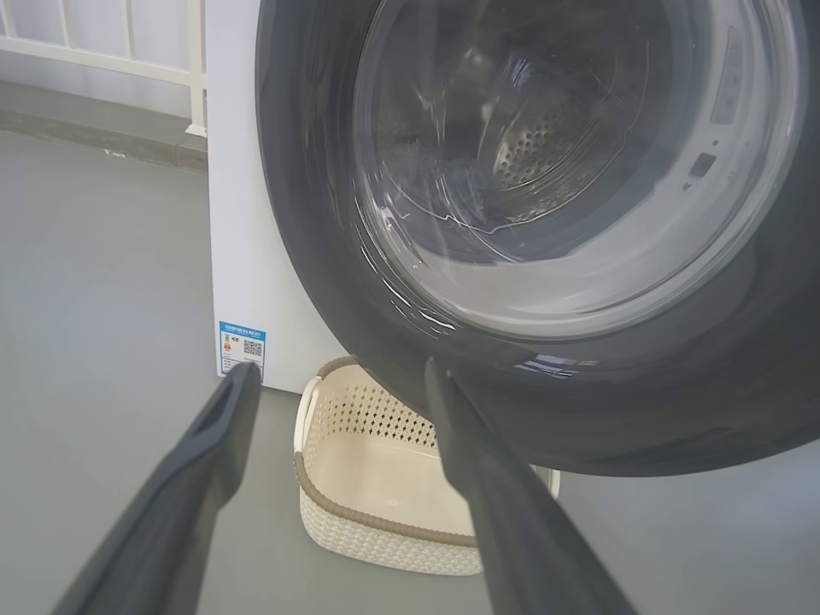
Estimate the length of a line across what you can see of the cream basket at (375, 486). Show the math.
Physical span ~ 24.4 cm
Edge pixels: (336, 359), (401, 569)
Span in pixels = sqrt((401 - 336)**2 + (569 - 359)**2) = 220 px
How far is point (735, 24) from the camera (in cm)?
31.2
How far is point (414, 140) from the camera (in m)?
0.429
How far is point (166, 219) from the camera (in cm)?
100.6
